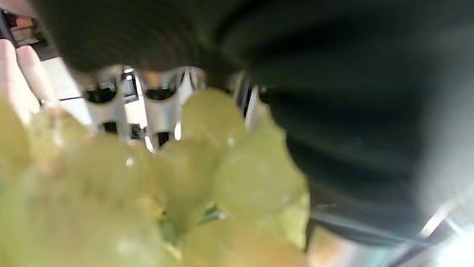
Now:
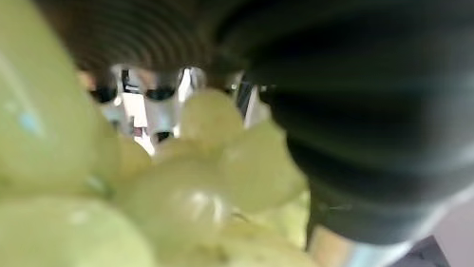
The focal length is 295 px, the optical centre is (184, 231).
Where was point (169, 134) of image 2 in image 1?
on the gripper
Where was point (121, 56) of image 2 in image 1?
on the gripper
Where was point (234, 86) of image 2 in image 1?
on the gripper
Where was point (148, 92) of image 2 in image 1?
on the gripper
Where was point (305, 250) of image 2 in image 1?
on the gripper
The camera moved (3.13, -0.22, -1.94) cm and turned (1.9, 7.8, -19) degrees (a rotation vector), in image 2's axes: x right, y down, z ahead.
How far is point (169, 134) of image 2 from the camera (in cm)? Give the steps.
Same point in image 1: it moves with the camera, so can't triangulate
Estimated depth ≈ 13.5 cm
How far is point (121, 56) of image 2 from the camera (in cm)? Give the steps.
Same point in image 1: it moves with the camera, so can't triangulate
Estimated depth ≈ 8.9 cm
